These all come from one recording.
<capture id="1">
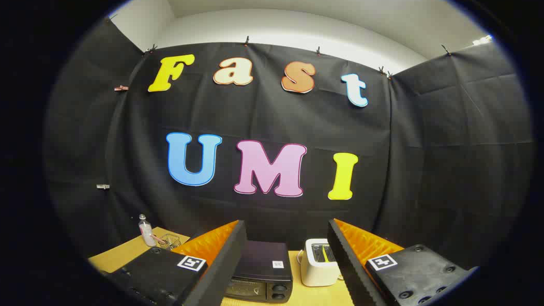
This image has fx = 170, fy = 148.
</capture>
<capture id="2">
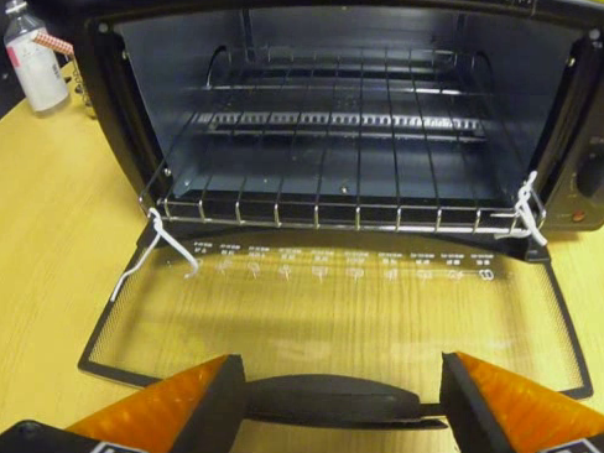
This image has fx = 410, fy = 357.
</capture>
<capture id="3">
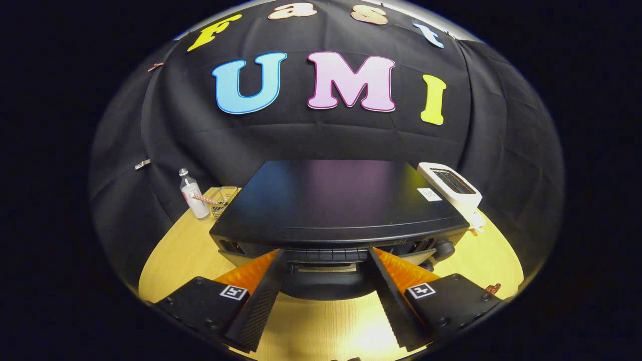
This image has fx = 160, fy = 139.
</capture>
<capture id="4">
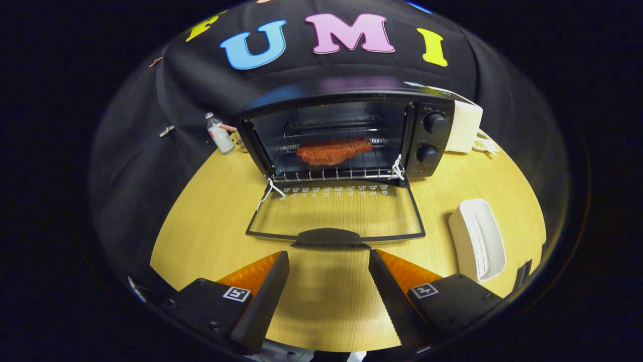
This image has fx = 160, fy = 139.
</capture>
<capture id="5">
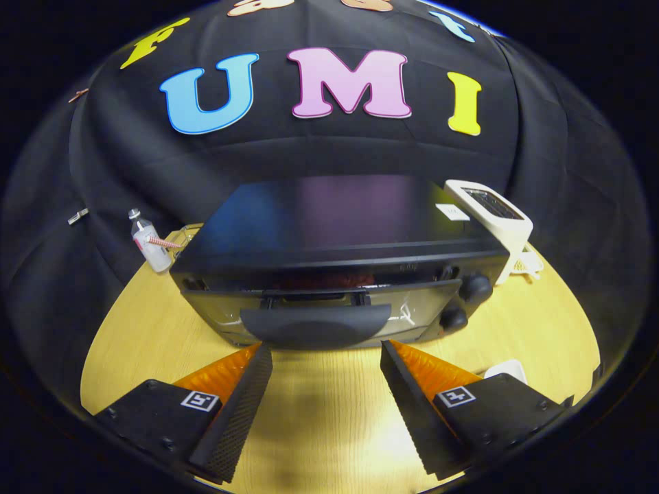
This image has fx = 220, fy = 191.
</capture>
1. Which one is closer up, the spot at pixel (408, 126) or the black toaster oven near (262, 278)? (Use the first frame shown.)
The black toaster oven near (262, 278) is closer to the camera.
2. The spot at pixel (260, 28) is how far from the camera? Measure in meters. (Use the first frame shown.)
Roughly 0.975 meters from the viewpoint.
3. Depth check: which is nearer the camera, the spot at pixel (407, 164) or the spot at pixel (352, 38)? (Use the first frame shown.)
Should be the spot at pixel (407, 164).
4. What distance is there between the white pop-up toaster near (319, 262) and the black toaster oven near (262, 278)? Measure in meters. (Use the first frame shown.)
It's about 0.210 meters.
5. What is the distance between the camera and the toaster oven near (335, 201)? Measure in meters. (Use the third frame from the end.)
It's roughly 0.196 meters from the lens.
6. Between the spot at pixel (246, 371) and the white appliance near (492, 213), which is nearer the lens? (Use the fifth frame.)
The spot at pixel (246, 371) sits closer.
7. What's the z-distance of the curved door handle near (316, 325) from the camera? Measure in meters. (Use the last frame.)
The depth is 0.145 meters.
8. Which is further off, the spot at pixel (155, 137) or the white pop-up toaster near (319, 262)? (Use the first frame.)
The more distant is the spot at pixel (155, 137).
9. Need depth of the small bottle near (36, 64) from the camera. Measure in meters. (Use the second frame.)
0.380 meters from the camera.
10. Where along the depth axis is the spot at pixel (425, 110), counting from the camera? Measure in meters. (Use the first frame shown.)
That's 0.701 meters.
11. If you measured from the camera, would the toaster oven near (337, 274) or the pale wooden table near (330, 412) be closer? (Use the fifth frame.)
The toaster oven is the nearer one.
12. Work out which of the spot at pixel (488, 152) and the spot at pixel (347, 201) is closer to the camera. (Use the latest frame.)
Going with the spot at pixel (347, 201).
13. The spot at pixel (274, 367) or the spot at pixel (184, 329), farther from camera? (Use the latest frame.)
Probably the spot at pixel (184, 329).
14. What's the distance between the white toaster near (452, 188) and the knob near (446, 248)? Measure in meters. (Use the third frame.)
It comes to 0.219 meters.
